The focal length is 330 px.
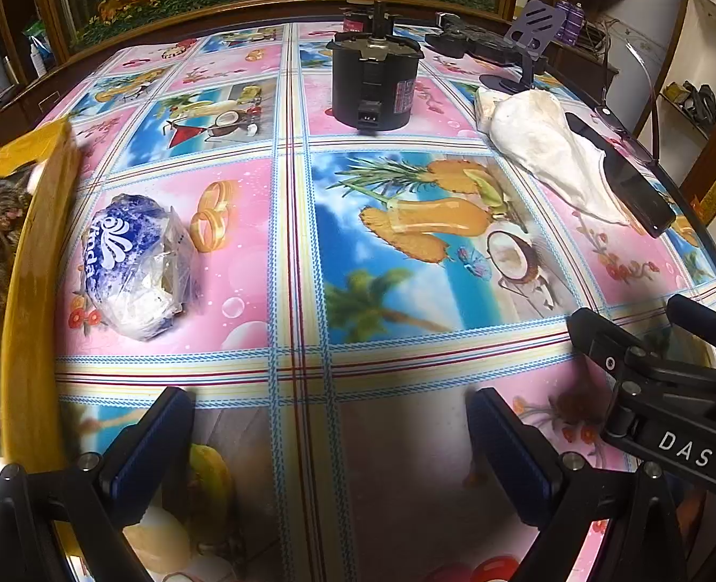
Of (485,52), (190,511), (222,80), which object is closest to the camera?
(190,511)

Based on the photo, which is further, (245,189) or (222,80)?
(222,80)

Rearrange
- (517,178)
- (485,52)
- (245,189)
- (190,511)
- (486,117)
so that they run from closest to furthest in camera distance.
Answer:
(190,511) → (245,189) → (517,178) → (486,117) → (485,52)

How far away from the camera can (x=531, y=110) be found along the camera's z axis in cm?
19.1

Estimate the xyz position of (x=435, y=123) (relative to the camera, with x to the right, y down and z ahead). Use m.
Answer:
(0.062, -0.129, 0.226)

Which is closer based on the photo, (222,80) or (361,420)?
(361,420)

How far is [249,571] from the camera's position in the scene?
0.076 m

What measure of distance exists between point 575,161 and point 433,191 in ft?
0.387

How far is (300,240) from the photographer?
0.504ft

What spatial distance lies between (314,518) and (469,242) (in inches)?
5.58

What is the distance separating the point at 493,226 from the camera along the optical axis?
170 millimetres

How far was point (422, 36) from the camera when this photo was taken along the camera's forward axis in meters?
0.406

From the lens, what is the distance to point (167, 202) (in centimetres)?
16.5

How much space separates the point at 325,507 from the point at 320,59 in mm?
394

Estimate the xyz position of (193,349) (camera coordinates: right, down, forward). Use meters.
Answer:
(-0.066, 0.024, 0.120)

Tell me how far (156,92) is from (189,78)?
0.041m

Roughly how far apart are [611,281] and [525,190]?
81 mm

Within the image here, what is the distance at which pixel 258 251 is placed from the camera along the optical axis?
0.149 metres

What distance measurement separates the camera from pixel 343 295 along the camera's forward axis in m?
0.139

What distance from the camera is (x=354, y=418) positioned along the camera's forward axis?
0.111 m

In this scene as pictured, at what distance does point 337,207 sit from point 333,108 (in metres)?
0.101

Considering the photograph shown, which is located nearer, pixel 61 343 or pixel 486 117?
pixel 61 343

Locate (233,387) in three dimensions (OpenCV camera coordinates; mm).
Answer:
(-46, 36, 113)
